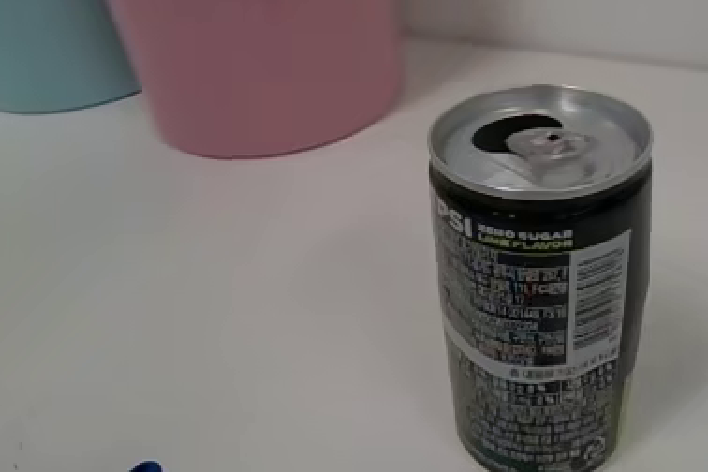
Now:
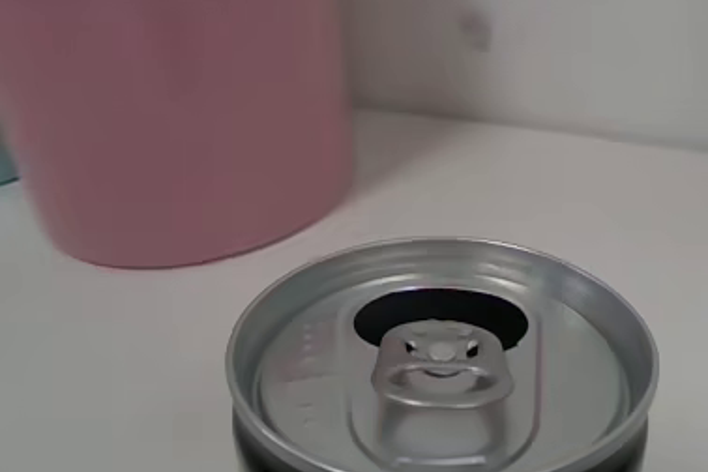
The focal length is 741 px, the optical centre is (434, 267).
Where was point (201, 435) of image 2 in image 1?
[300, 263]
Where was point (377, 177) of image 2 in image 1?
[421, 90]
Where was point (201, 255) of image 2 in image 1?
[287, 147]
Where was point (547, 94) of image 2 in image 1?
[562, 22]
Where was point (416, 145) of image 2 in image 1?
[453, 65]
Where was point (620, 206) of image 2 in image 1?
hidden
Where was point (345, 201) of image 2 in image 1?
[396, 108]
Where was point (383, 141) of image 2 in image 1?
[425, 63]
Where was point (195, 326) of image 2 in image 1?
[287, 196]
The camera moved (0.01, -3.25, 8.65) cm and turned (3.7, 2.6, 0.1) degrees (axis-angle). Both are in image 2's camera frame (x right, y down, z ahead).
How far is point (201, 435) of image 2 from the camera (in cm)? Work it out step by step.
In image 1: (300, 263)
Lens distortion: small
With the camera's turn undone = (300, 263) rotated by (-3.7, -2.6, -0.1) degrees = (265, 311)
Disparity in y = 311 − 435 = -124 px
Pixels from centre = 311 − 267 = 44 px
Depth = (focal length × move down − pixels from centre × move ahead) / disparity = (741 × (-3.25) − 44 × 8.65) / (-124) = (-2408.25 − 380.6) / (-124) = -2788.85 / (-124) = 22.5 cm
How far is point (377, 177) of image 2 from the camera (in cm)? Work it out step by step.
In image 1: (421, 90)
Lens distortion: small
With the camera's turn undone = (421, 90) rotated by (-3.7, -2.6, -0.1) degrees = (387, 140)
Disparity in y = 140 − 177 = -37 px
Pixels from centre = 140 − 267 = -127 px
Depth = (focal length × move down − pixels from centre × move ahead) / disparity = (741 × (-3.25) − (-127) × 8.65) / (-37) = (-2408.25 − (-1098.55)) / (-37) = -1309.7 / (-37) = 35.4 cm
